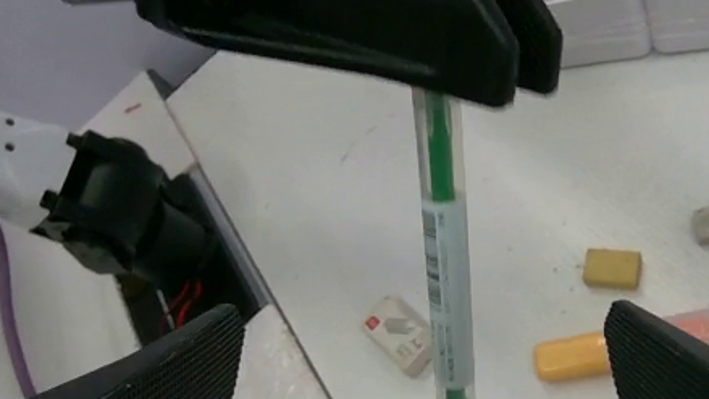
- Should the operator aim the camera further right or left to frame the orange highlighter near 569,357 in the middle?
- right
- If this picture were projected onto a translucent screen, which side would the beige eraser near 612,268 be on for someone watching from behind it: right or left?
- left
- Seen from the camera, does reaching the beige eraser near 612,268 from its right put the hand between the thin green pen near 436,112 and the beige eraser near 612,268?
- no
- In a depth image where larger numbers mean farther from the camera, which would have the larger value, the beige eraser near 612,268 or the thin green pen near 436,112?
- the beige eraser
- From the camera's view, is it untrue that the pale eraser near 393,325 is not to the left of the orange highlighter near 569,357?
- yes
